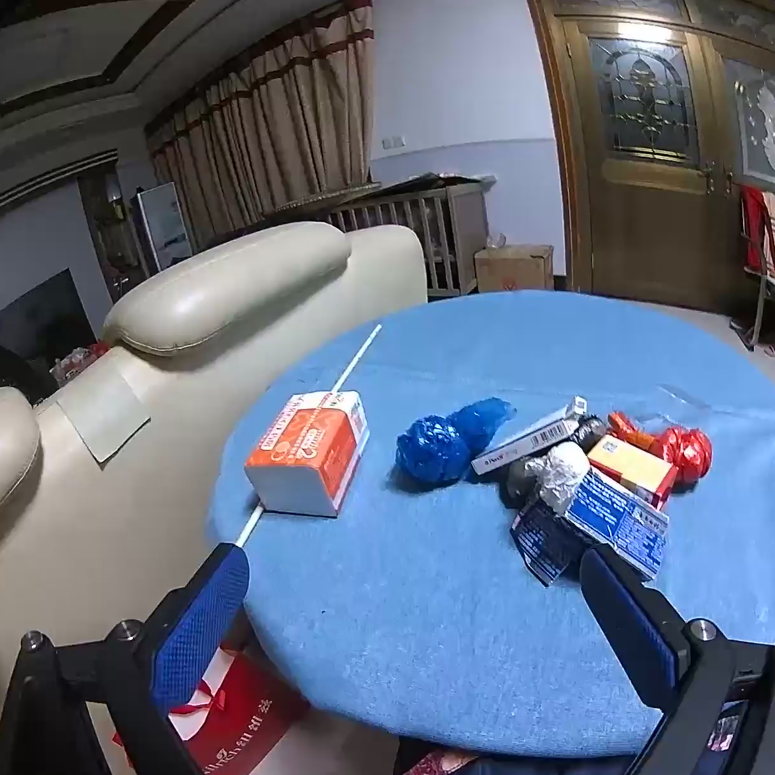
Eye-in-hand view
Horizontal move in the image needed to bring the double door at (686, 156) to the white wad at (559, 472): left.
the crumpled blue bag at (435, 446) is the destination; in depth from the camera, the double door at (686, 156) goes closer
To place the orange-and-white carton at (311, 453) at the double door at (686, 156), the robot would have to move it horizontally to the right in the image.
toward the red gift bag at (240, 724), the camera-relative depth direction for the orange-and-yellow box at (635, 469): farther
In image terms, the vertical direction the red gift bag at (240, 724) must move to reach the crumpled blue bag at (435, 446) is up.
